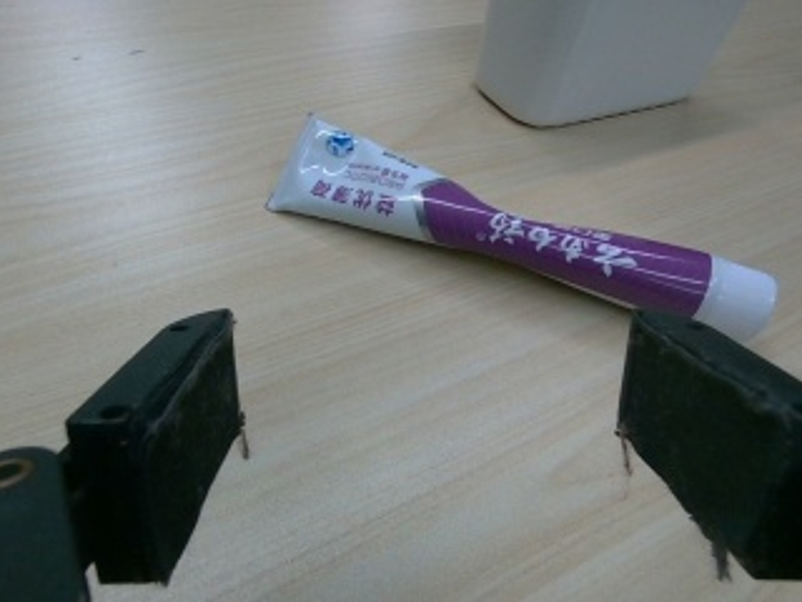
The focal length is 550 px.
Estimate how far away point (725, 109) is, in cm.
35.9
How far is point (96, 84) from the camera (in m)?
0.309
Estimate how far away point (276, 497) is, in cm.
14.9
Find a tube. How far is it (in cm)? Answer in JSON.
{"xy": [522, 239], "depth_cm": 20.2}
